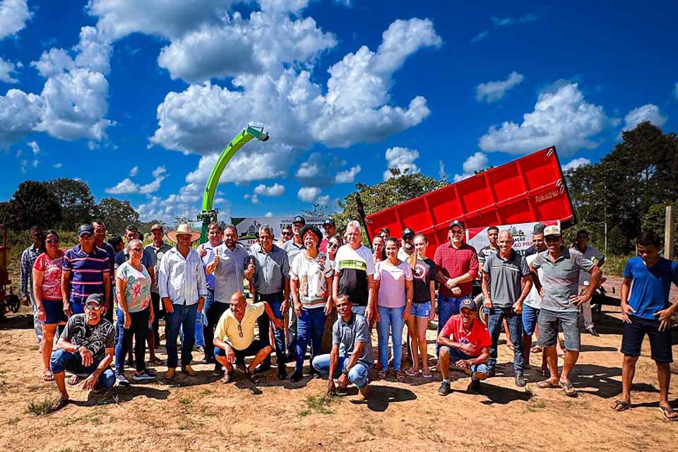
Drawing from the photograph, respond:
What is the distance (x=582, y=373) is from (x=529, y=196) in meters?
3.44

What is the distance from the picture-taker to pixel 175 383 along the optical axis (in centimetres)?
502

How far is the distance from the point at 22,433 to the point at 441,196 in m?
7.28

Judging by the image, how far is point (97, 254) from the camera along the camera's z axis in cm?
486

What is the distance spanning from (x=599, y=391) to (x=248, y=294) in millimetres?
7254

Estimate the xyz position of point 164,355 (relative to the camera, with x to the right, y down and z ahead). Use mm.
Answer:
(-2695, 2006, 6215)

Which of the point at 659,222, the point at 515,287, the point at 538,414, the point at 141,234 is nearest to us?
the point at 538,414

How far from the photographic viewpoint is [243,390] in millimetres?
4879

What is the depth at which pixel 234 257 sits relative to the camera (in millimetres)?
5324

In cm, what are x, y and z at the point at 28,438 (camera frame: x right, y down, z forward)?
(-286, 196, 370)

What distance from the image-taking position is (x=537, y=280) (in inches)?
199

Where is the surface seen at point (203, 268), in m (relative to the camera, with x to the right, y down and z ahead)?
(-1.78, 0.55, 5.27)

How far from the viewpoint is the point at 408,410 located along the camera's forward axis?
14.2ft

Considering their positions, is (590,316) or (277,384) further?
(590,316)

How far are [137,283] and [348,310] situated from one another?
8.41ft

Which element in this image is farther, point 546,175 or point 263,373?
point 546,175

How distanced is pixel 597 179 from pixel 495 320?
30.1 meters

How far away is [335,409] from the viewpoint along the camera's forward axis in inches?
170

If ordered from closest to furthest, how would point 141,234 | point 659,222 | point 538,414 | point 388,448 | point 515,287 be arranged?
point 388,448 → point 538,414 → point 515,287 → point 141,234 → point 659,222

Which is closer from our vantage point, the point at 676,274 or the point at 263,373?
the point at 676,274

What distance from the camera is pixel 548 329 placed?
489 cm

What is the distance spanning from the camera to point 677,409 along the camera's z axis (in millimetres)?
4289

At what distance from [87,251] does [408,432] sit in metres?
4.16
